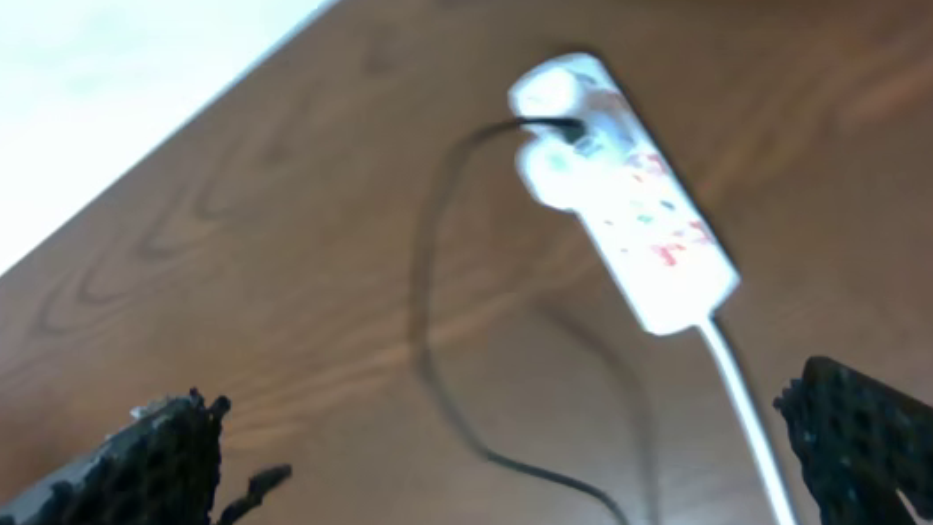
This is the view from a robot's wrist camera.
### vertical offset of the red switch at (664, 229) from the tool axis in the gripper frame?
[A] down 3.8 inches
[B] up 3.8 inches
[A]

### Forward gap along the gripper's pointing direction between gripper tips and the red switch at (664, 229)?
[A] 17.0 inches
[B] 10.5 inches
[B]

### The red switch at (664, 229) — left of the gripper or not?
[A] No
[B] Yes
[A]

